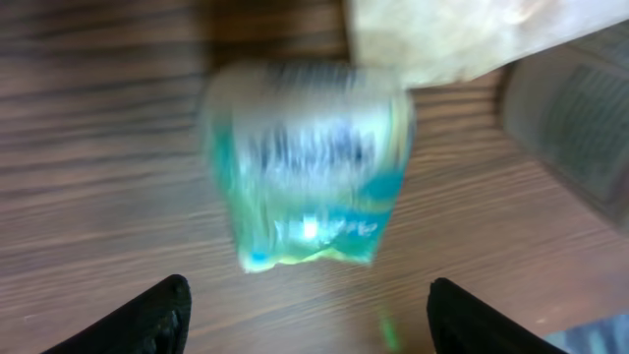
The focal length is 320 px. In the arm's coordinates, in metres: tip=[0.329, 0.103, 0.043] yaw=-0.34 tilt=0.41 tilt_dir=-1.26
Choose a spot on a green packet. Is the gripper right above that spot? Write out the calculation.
Green packet: pixel (309, 122)
Where the gripper would land: (282, 185)
Error right in the picture ≈ 0.005 m
Error up in the picture ≈ 0.044 m
Picture right, in the arm's axes = (cos(yaw), sin(yaw)) = (cos(-0.34), sin(-0.34)) = (0.943, -0.333)
Picture up, in the arm's axes = (-sin(yaw), cos(yaw)) = (0.333, 0.943)
Move = error right × picture right + error up × picture up = 0.005 × (0.943, -0.333) + 0.044 × (0.333, 0.943) = (0.019, 0.040) m
New position = tip + move = (0.329, 0.103) + (0.019, 0.040) = (0.348, 0.143) m
Length of the move = √(0.019² + 0.040²) = 0.044 m
Lined up (within 0.02 m)? 0.044 ≥ 0.02, so no
